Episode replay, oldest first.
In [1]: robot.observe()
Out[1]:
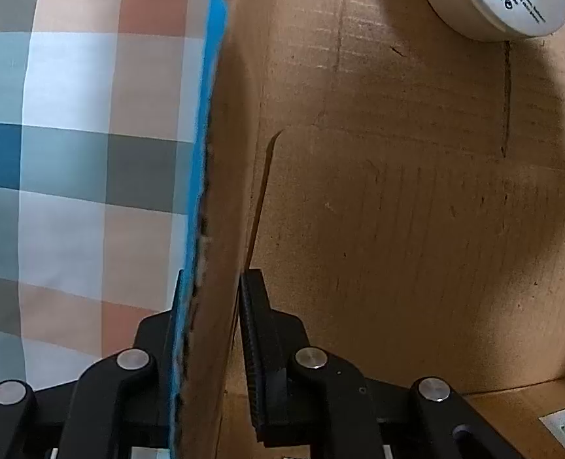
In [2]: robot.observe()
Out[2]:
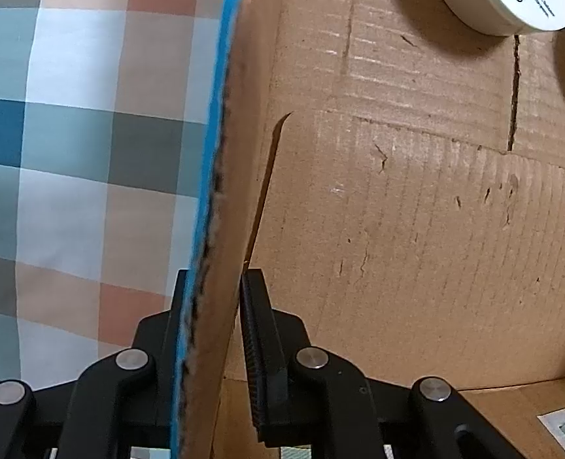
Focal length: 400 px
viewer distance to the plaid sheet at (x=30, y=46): 13.7 cm
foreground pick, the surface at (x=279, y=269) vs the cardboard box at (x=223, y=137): the cardboard box at (x=223, y=137)
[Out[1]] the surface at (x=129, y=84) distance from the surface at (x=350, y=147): 9.5 cm
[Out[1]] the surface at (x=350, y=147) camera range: 15.7 cm
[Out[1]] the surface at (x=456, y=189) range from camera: 16.6 cm
